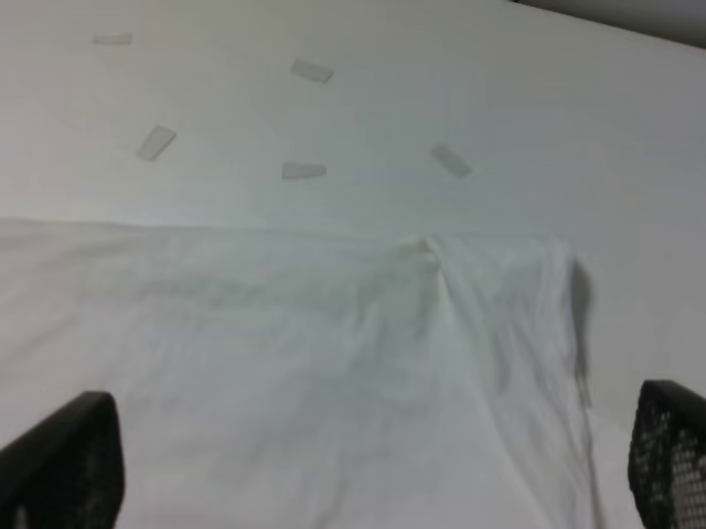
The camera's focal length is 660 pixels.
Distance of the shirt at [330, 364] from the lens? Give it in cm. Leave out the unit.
40.6

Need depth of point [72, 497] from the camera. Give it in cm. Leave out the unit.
10.0

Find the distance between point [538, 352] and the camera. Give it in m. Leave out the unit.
0.406

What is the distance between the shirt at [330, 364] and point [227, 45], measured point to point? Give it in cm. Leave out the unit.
27.8

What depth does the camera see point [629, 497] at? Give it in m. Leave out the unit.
0.367

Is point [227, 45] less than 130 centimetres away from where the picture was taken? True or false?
True

